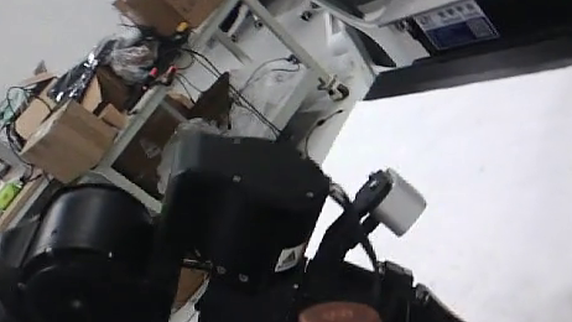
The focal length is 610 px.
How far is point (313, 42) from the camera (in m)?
3.539
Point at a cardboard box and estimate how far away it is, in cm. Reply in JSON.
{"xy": [72, 140], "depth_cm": 230.6}
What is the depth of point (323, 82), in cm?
307.1
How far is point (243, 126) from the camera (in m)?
2.929
